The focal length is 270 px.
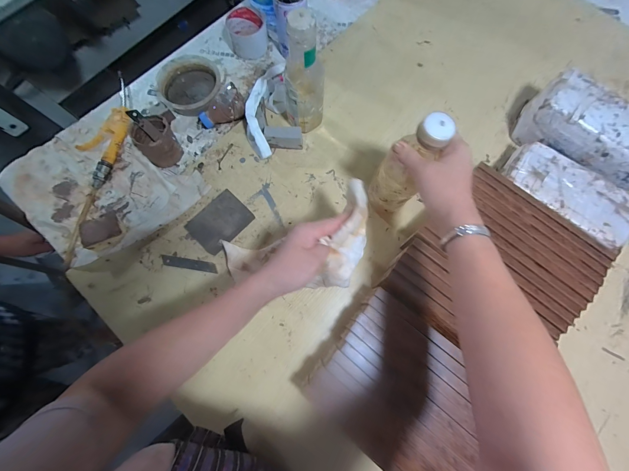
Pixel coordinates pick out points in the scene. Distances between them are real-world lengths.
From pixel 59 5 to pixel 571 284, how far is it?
127.3cm

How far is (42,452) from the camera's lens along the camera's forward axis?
21.0cm

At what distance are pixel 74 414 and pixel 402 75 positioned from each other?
72.5cm

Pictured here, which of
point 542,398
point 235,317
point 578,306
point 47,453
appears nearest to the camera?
point 542,398

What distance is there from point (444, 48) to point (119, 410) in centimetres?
82.5

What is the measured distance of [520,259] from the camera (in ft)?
1.408

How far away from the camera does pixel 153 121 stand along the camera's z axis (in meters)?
0.474

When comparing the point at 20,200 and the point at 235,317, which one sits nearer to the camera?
the point at 235,317

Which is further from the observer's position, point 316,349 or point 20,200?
point 20,200

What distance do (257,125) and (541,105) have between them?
1.629ft

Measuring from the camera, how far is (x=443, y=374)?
0.373m

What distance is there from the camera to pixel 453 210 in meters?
0.288

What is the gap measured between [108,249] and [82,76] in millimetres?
1075

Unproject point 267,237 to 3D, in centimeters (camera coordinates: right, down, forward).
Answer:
(-8.4, 0.4, 49.3)

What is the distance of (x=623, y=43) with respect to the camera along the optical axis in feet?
1.982

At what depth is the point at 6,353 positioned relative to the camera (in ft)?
2.043

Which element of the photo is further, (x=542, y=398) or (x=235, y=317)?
(x=235, y=317)

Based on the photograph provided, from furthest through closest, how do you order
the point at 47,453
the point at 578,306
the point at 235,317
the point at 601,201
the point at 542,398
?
the point at 601,201, the point at 578,306, the point at 235,317, the point at 47,453, the point at 542,398

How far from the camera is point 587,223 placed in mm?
440

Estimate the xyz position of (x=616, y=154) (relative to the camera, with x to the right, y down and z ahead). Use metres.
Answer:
(0.489, -0.132, 0.443)

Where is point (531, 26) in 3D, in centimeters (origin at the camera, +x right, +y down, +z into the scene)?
(49.0, -47.1, 61.7)

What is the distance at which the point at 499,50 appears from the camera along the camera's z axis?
0.605 m

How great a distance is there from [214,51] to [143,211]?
0.389 metres
